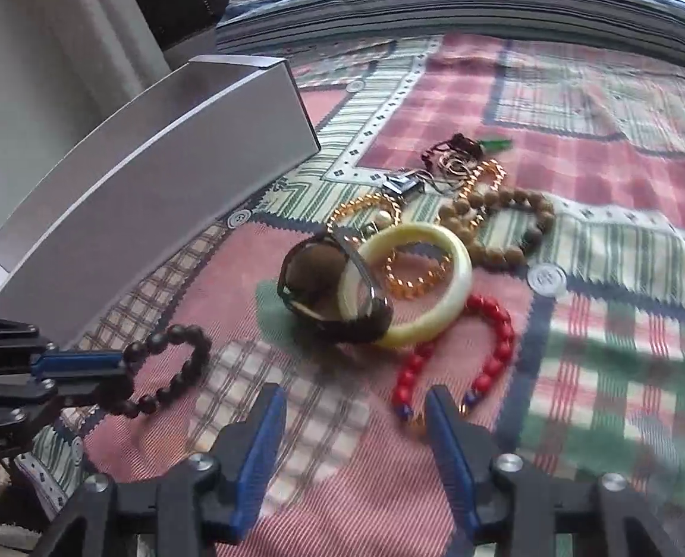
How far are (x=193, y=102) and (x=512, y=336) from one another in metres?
0.555

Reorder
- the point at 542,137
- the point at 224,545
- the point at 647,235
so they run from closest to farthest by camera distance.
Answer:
the point at 224,545 < the point at 647,235 < the point at 542,137

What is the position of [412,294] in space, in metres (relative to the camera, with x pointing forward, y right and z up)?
(0.210, 0.041, -0.009)

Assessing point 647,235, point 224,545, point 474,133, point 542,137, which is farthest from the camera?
point 474,133

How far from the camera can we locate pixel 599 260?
181mm

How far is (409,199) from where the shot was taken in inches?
10.32

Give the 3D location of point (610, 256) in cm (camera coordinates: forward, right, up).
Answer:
(17.9, 16.3, 1.5)

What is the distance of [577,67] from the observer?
0.322 meters

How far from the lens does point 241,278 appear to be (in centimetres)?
26.2

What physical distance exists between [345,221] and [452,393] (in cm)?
15.0

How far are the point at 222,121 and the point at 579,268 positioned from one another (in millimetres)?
281

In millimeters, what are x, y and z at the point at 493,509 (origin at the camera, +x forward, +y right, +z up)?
(60, 31, -47)

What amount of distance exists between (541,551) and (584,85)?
16.77 inches

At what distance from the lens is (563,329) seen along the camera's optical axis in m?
0.165

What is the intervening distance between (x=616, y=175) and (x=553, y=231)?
8.9 centimetres

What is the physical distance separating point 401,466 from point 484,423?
0.043 meters

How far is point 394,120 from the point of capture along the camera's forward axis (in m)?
0.342

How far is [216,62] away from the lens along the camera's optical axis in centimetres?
35.9

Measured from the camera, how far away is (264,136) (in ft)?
0.982

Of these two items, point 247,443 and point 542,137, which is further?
point 542,137

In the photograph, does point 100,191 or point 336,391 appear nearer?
point 336,391

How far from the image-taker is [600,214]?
199 millimetres

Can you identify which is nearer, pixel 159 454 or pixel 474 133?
pixel 159 454
